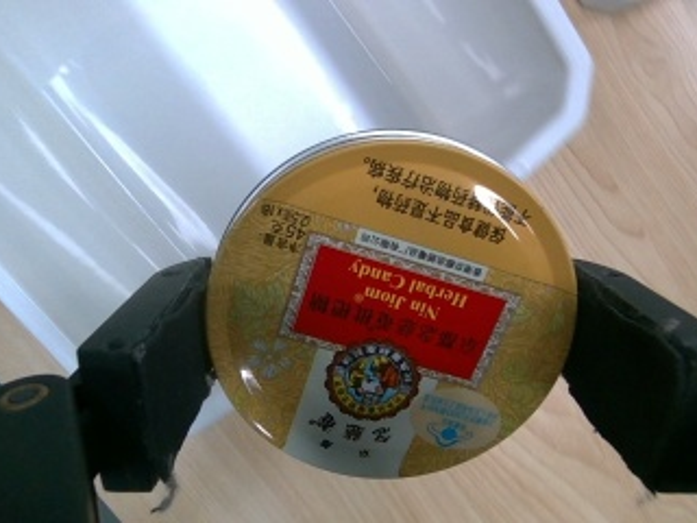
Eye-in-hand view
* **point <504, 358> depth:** 8.9 cm
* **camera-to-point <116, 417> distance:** 6.7 cm
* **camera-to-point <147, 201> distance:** 25.2 cm
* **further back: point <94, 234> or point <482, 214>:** point <94, 234>
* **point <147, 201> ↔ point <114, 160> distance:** 2.7 cm
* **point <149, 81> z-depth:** 24.6 cm
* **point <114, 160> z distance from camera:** 24.9 cm
